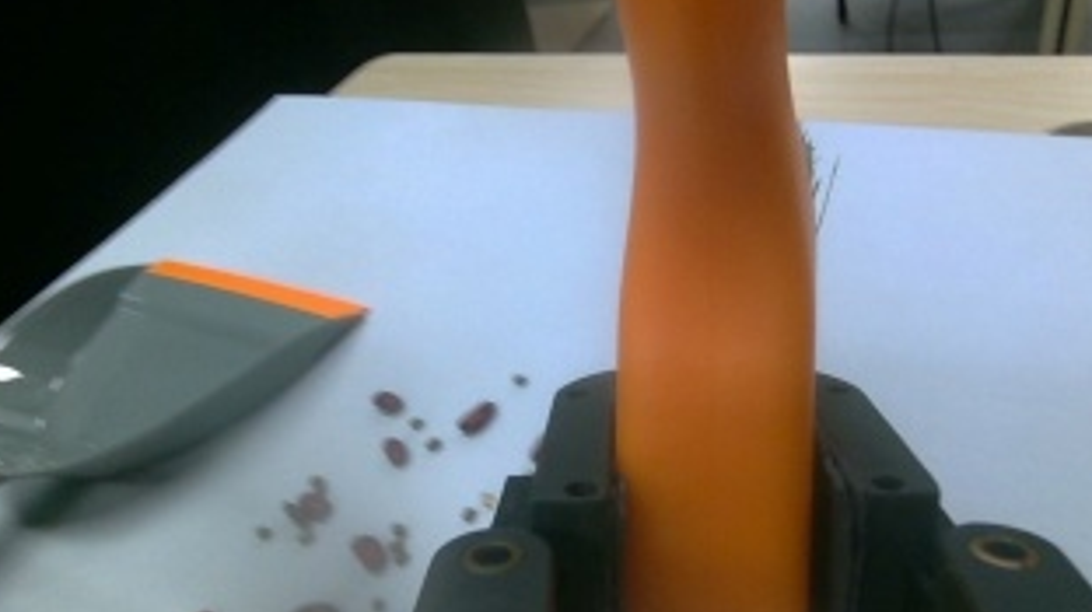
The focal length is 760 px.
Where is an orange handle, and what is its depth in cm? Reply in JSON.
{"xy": [719, 260], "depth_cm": 7.8}
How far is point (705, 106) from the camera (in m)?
0.08
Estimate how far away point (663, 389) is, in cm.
8.0
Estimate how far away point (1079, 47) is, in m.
1.33
